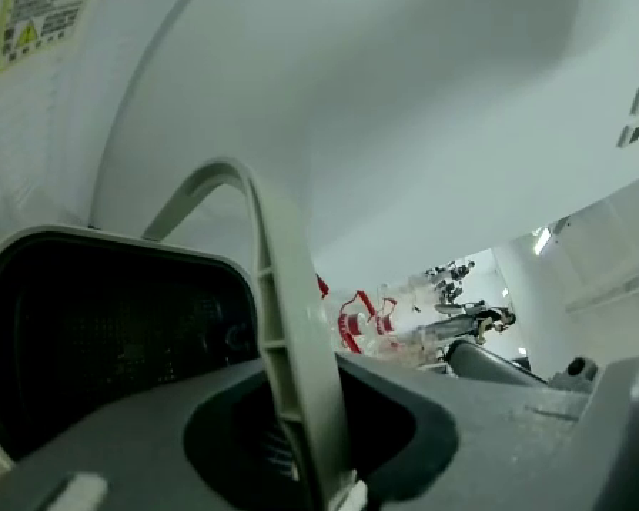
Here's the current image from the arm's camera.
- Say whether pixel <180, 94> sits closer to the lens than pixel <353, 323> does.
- yes
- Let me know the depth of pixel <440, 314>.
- 373.6 centimeters
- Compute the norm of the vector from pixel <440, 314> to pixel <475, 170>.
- 410.0 centimeters
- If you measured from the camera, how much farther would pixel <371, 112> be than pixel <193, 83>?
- 6.6 centimeters
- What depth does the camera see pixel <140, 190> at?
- 34.3 centimeters
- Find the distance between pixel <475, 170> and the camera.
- 37.1 centimeters
